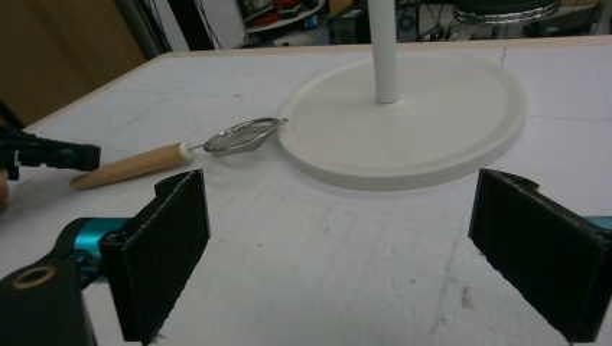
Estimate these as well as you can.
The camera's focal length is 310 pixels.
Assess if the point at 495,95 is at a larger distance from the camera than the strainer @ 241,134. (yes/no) No.
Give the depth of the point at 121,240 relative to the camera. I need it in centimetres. 6.1
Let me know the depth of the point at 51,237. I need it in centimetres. 25.8
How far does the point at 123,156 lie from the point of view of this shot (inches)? 13.3
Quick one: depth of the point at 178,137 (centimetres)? 34.2
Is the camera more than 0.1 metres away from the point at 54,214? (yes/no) Yes.
